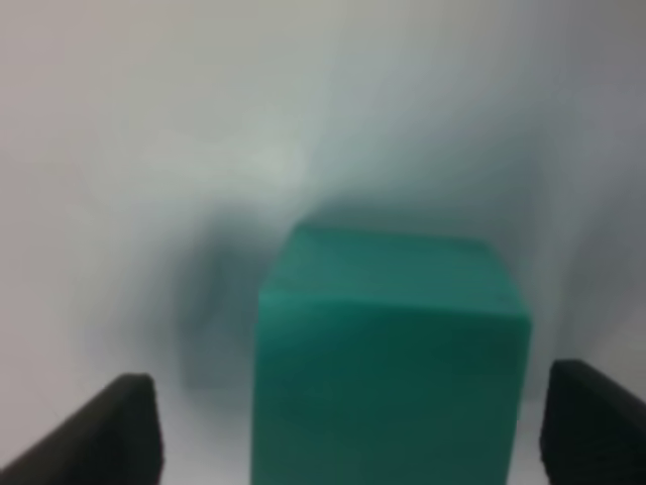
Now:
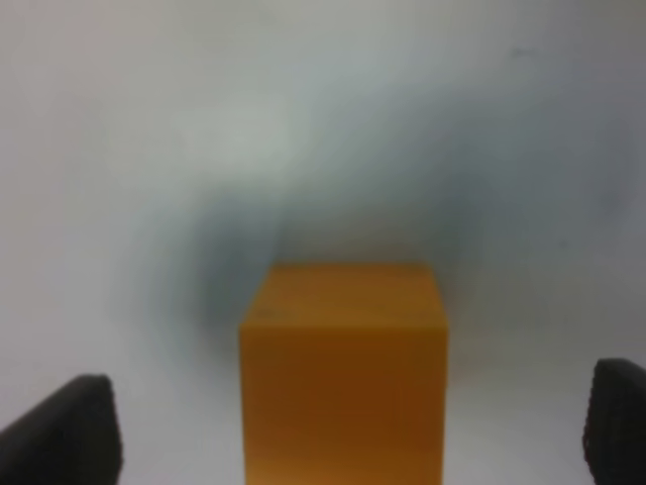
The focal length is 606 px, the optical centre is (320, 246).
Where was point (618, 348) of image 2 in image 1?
out of view
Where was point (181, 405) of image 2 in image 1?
out of view
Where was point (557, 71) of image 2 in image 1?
out of view
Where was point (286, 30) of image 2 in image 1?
out of view
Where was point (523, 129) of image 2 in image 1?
out of view
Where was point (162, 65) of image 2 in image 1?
out of view
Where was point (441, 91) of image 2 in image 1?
out of view
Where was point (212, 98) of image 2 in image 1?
out of view
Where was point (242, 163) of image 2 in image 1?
out of view
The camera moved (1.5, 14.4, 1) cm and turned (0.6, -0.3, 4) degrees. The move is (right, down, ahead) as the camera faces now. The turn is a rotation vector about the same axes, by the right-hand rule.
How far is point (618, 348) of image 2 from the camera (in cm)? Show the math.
Same point in image 1: out of view, so can't triangulate
Depth ≈ 14.7 cm
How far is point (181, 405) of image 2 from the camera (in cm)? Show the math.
Same point in image 1: out of view, so can't triangulate
Depth ≈ 16.1 cm
